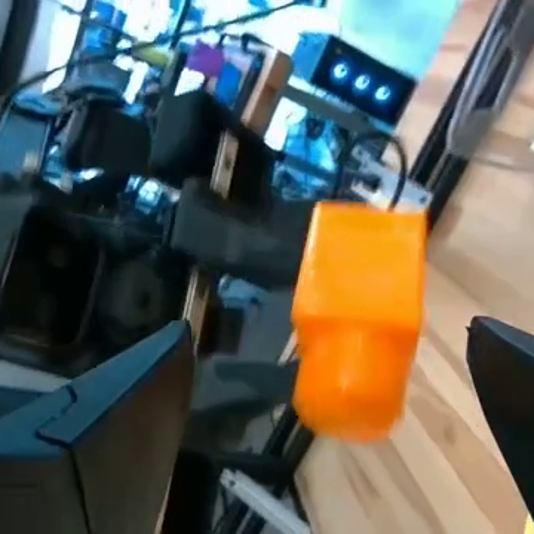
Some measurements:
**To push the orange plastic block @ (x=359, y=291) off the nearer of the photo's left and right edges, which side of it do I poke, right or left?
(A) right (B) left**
B

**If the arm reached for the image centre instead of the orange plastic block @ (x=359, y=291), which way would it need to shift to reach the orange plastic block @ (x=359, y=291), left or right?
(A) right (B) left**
A

